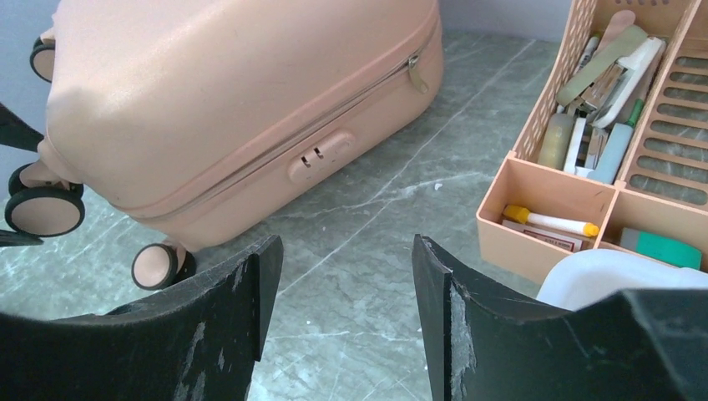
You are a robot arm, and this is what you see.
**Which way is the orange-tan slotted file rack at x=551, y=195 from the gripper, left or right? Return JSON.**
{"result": "right"}

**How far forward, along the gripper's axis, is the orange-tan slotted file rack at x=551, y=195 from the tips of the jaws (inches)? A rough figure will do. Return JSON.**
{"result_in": 5}

